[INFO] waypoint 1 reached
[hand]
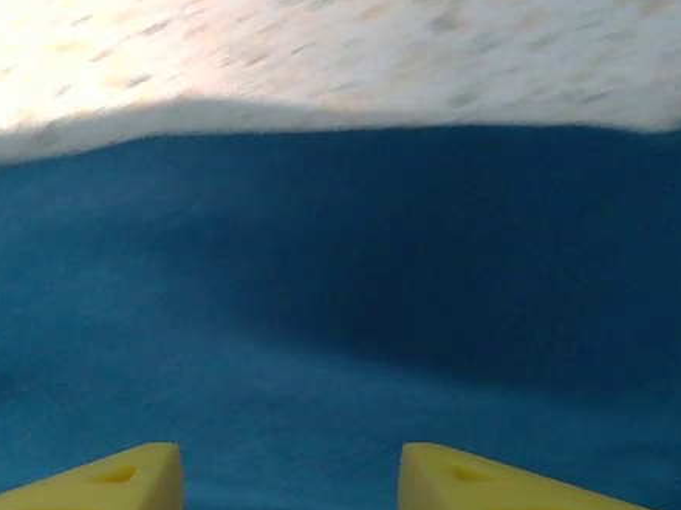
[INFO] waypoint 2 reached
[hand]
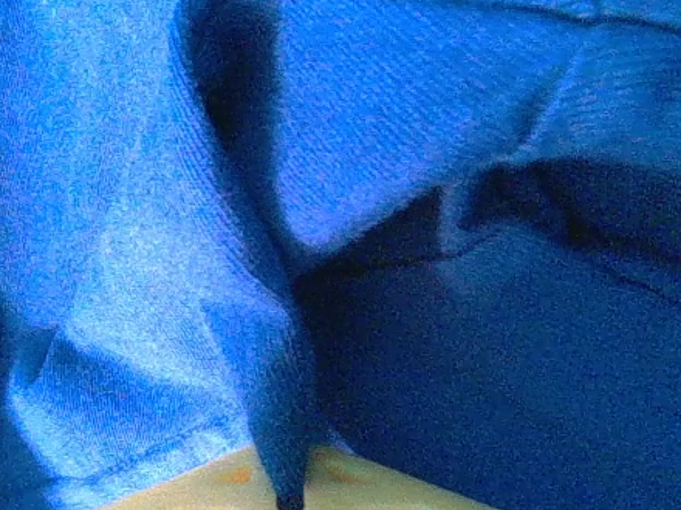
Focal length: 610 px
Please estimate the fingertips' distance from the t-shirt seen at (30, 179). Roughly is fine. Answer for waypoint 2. 0.09 metres
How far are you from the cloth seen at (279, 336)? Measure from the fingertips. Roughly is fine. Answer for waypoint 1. 0.05 metres
